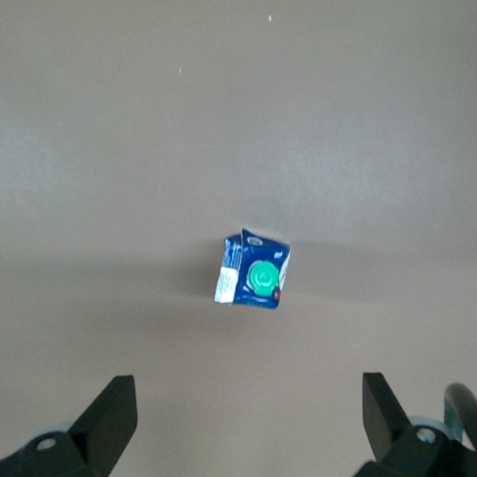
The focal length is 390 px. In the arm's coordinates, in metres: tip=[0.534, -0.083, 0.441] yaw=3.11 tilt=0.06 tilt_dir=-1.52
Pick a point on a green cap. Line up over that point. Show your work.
Green cap: pixel (262, 273)
Spot straight below the gripper: (265, 275)
Gap right in the image ~ -0.003 m
Gap up in the image ~ 0.002 m
Image right, in the arm's axes = (cos(yaw), sin(yaw)) = (cos(3.11), sin(3.11)) = (-1.000, 0.032)
Image up, in the arm's axes = (-sin(yaw), cos(yaw)) = (-0.032, -1.000)
Move = gap right * image right + gap up * image up = -0.003 * (-1.000, 0.032) + 0.002 * (-0.032, -1.000) = (0.003, -0.002) m
Target = tip + move = (0.534, -0.083) + (0.003, -0.002) = (0.537, -0.085) m
Length of the move = sqrt(0.003**2 + (-0.002)**2) = 0.004 m
Lined up before the move (within 0.02 m)? 0.004 < 0.02, so yes
